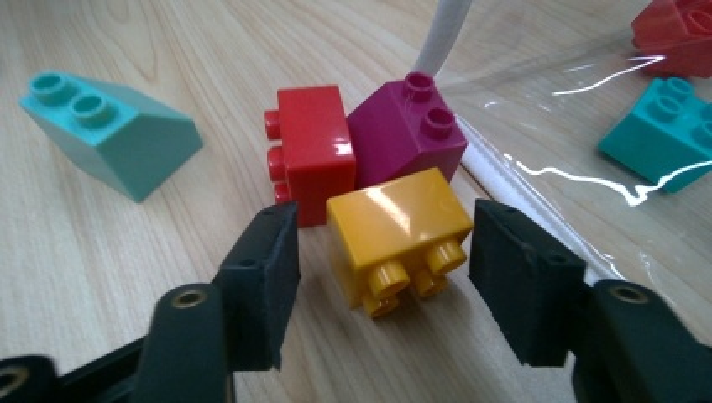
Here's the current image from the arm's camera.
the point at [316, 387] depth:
3.7 in
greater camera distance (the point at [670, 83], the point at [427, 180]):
The point at [670, 83]
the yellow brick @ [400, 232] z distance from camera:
3.4 in
